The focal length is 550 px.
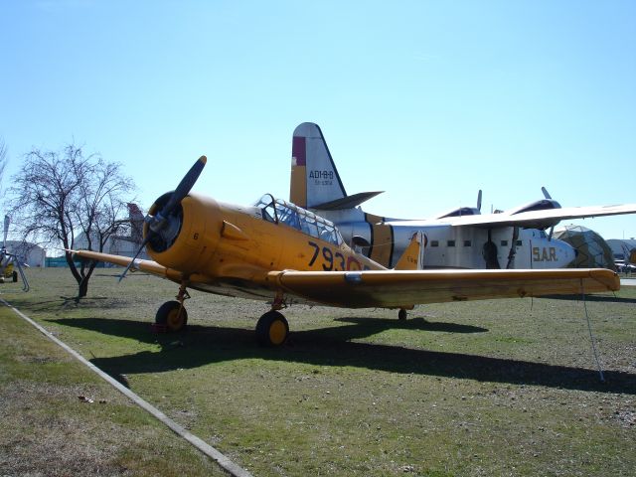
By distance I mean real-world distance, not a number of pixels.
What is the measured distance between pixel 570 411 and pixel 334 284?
5028 mm

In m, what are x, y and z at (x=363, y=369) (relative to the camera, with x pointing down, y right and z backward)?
(1.97, 0.68, -8.25)

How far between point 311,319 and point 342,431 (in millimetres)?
10867

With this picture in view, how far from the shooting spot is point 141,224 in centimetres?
2128

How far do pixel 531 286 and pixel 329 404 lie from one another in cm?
431

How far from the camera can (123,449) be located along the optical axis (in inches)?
163

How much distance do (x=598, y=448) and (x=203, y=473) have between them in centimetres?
331

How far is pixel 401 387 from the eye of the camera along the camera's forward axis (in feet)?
22.9

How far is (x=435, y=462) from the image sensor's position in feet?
14.0

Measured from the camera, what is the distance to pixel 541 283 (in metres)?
8.38

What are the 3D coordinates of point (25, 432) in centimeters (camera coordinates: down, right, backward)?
(158, -238, -445)

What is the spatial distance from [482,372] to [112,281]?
33.8 meters

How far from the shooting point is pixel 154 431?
463 cm

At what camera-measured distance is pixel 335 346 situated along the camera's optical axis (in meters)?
10.9

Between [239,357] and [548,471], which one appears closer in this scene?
[548,471]

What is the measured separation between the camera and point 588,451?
4.59m

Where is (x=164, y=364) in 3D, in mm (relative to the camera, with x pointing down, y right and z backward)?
(1890, -2308, -8242)

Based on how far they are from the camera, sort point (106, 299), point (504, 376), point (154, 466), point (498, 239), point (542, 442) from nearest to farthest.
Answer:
point (154, 466)
point (542, 442)
point (504, 376)
point (106, 299)
point (498, 239)

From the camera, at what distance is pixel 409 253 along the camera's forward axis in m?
16.1

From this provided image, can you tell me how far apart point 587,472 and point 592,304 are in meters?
18.5

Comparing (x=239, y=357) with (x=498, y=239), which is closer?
(x=239, y=357)

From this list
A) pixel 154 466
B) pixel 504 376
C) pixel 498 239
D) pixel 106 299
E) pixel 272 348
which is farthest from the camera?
pixel 498 239

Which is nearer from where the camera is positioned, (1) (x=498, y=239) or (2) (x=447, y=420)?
(2) (x=447, y=420)
